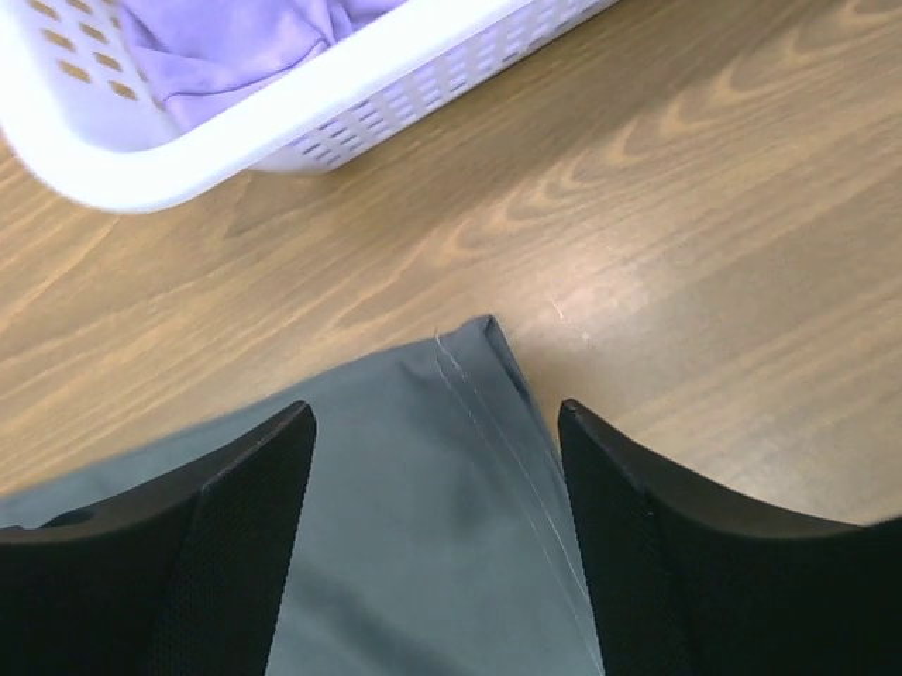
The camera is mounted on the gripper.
Within the frame, could more equal-width items be lined up side by side to the left of the white basket seen at 82,120 than to its right? Answer in JSON.
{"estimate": "no"}
Would the white basket seen at 82,120 be on the left or right hand side of a person facing the camera head-on? Answer in JSON.
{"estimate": "right"}
